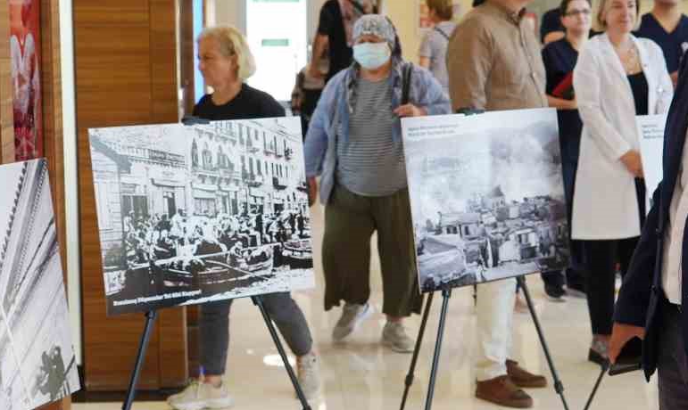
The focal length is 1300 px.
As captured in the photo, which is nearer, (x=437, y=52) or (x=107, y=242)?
(x=107, y=242)

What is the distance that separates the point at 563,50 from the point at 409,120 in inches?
139

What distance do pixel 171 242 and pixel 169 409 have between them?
1865 millimetres

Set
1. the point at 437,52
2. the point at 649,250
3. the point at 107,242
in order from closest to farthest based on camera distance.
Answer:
the point at 649,250 < the point at 107,242 < the point at 437,52

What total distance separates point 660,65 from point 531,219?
6.70ft

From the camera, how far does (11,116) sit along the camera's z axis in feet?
10.3

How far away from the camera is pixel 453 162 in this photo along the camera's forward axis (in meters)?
4.49

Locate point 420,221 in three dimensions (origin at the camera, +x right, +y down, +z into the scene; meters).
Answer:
(0.26, 0.06, 4.41)

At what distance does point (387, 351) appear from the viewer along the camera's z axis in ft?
22.6

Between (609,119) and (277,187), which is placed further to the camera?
(609,119)

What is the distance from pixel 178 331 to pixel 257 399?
1.59 ft

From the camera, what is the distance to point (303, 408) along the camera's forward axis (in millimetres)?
4058

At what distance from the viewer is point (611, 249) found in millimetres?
6449

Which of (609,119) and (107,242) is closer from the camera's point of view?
(107,242)

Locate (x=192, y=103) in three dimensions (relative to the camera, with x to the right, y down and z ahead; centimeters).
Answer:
(-77, -51, 658)

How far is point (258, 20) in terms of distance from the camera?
2593 centimetres

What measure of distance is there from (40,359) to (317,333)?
4.44 metres

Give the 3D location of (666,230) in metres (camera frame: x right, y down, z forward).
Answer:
(0.74, 0.06, 2.97)

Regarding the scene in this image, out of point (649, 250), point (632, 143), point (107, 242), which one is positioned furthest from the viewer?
point (632, 143)

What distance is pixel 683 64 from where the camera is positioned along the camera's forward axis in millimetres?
3094

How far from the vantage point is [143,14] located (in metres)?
5.64

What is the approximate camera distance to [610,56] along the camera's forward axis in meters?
6.13

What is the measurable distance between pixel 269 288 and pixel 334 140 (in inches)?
88.7
